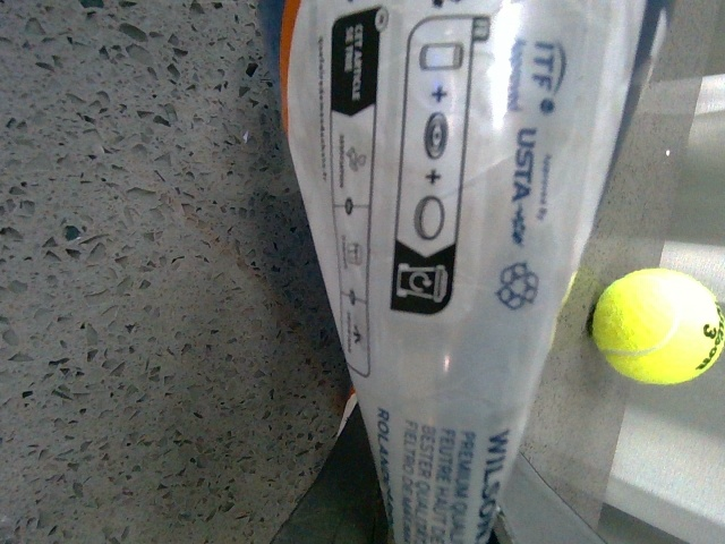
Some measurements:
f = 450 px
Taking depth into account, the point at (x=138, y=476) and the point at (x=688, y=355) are 0.262 m apart.
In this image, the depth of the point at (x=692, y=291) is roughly 0.242 m.
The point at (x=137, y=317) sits 0.097 m from the camera.
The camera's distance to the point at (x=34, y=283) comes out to 0.084 m.
